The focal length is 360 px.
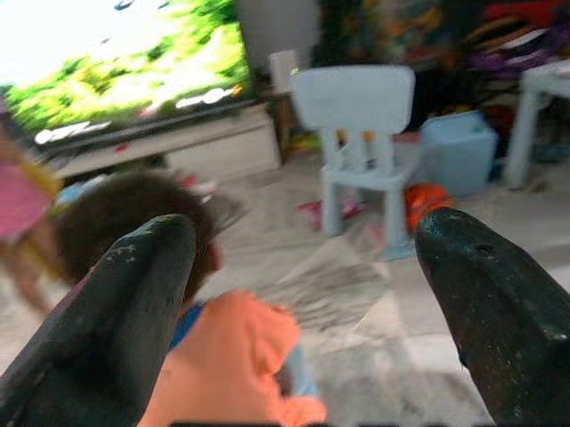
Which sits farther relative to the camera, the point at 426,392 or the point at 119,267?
the point at 426,392

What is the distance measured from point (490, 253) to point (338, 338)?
99.1 cm

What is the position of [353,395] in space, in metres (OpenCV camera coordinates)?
(0.161, 0.440, 0.870)

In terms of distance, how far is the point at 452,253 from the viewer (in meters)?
0.083

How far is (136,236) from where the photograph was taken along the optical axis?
0.080m

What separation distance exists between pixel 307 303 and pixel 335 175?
43.3cm

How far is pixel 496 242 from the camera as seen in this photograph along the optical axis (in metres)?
0.077

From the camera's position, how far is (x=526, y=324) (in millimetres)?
61

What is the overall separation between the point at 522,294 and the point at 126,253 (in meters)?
0.074

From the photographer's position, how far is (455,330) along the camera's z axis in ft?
0.275

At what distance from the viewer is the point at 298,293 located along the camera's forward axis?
115.6 cm

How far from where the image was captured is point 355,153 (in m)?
1.139

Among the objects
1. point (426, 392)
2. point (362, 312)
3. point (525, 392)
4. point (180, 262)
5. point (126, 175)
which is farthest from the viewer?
point (362, 312)

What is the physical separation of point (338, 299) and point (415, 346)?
0.842ft

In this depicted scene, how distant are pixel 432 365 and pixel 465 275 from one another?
956mm

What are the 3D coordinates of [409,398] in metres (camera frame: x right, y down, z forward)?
(0.288, 0.435, 0.844)

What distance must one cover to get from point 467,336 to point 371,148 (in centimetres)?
110.5

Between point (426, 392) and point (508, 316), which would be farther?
point (426, 392)

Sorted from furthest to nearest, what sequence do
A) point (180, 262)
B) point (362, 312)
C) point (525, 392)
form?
point (362, 312) → point (180, 262) → point (525, 392)

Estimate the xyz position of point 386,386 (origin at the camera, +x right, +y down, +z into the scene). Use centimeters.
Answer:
(24.2, 42.1, 87.5)

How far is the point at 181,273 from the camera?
0.093 meters

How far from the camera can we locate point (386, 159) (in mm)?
1095
